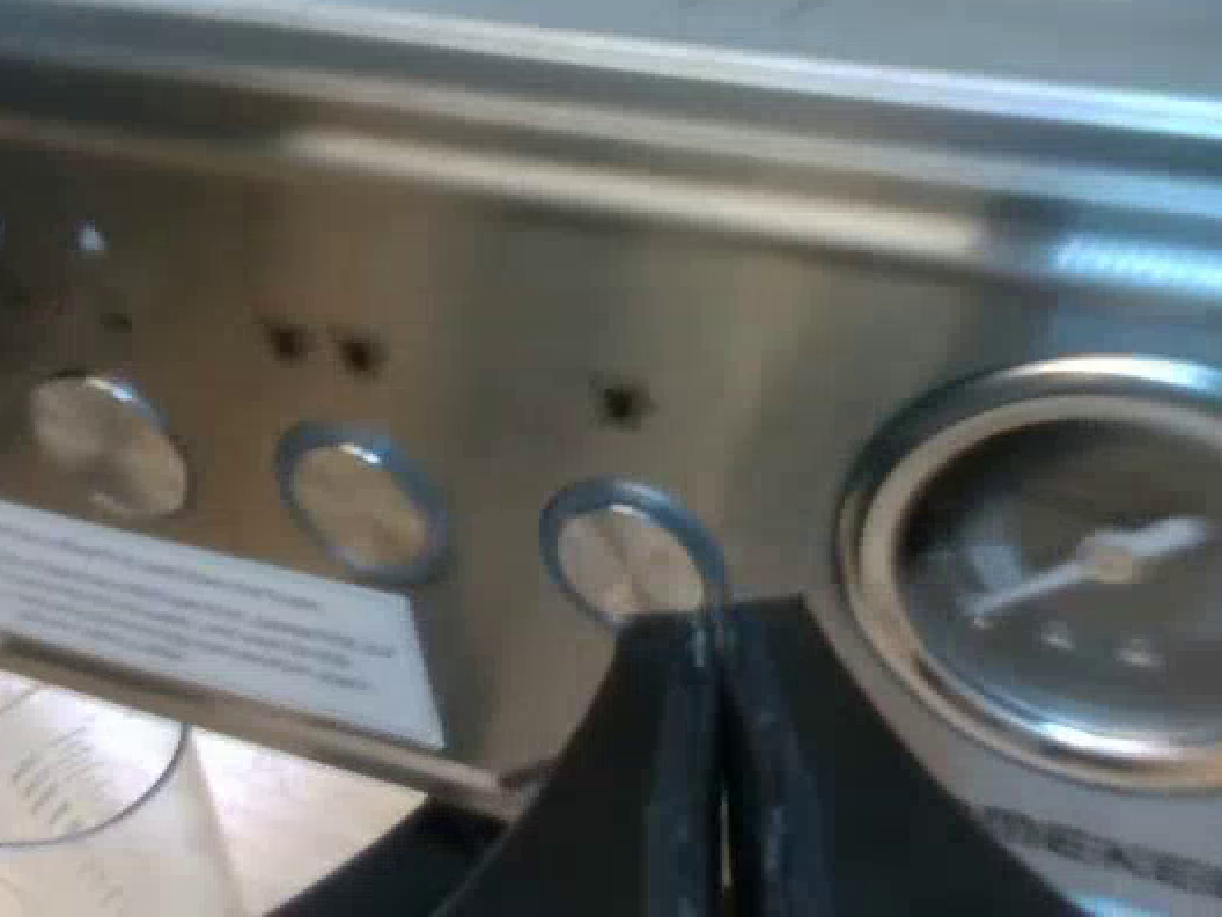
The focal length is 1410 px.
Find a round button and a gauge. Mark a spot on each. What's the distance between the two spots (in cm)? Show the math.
Round button: at (102, 436), depth ≈ 15.4 cm
Gauge: at (1112, 563), depth ≈ 12.2 cm
Difference across the image ≈ 10.0 cm
Depth difference = 15.4 - 12.2 = 3.2 cm
Total distance = √(difference across the image² + depth difference²) = √(10.0² + 3.2²) = 10.5 cm
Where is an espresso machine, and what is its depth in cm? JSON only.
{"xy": [514, 232], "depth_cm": 11.8}
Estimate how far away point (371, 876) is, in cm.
19.8
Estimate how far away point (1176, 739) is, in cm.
12.7
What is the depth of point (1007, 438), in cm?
11.6
